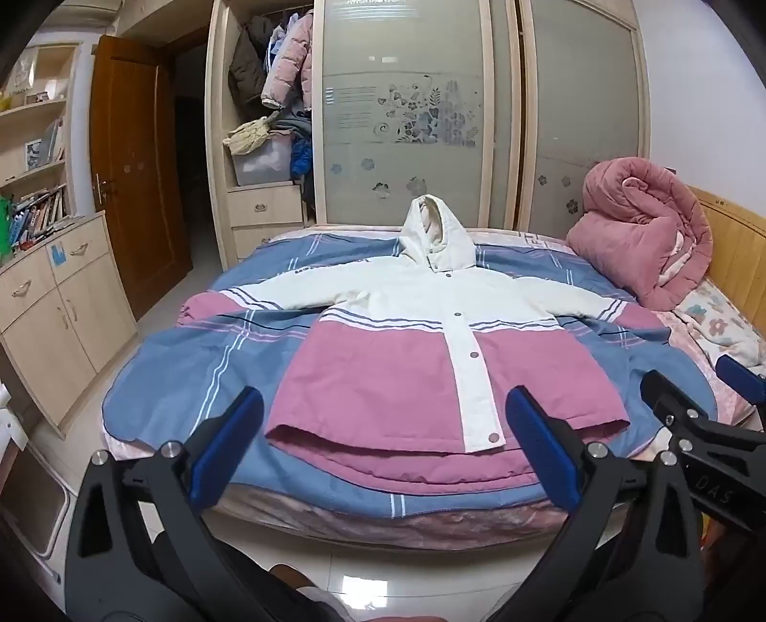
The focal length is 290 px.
Q1. I need the width of the hood. In millimeters, please.
A1. 246 millimeters or so.

Q2. Give the 3D distance separating the hood at column 434, row 240 and the jacket at column 392, row 394. In millimeters, please.
A2. About 574 millimeters.

